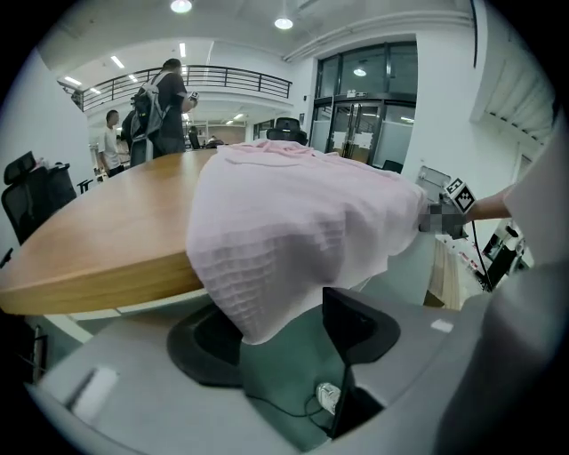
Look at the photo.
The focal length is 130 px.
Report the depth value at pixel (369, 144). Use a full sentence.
From the viewpoint of this photo, pixel (369, 144) is 2.99 metres away.
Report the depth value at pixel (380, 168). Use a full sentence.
From the viewpoint of this photo, pixel (380, 168) is 2.96 metres away.
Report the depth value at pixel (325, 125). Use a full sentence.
From the viewpoint of this photo, pixel (325, 125) is 3.94 metres away.
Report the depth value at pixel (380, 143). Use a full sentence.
From the viewpoint of this photo, pixel (380, 143) is 2.76 metres away.
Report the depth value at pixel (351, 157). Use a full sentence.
From the viewpoint of this photo, pixel (351, 157) is 3.57 metres away.
